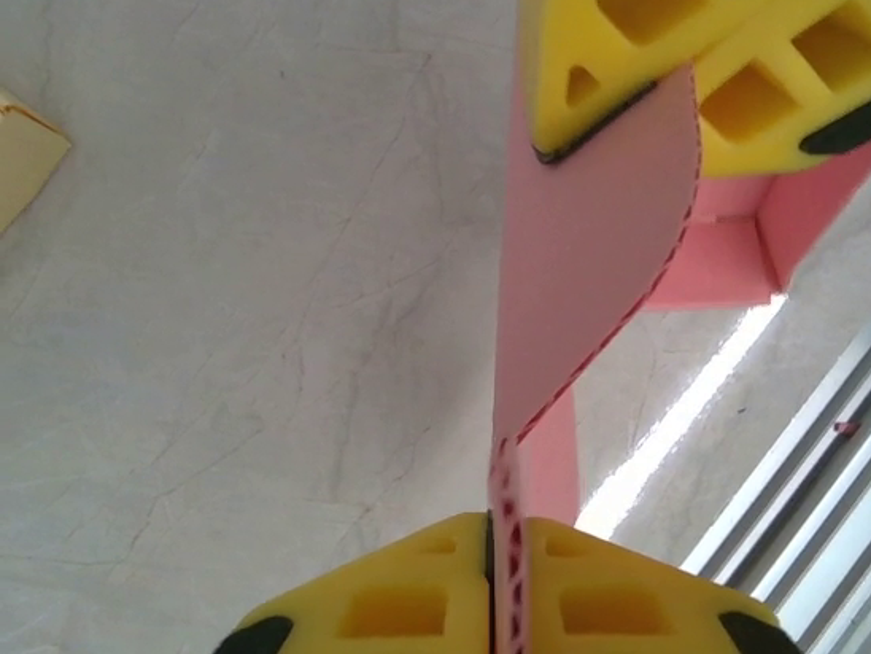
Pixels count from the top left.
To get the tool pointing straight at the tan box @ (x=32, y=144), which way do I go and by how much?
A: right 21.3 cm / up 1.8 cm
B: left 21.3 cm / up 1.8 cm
B
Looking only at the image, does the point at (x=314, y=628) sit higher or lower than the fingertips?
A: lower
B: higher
A
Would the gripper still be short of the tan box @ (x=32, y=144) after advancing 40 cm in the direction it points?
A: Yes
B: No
B
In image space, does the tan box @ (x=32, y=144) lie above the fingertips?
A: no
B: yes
B
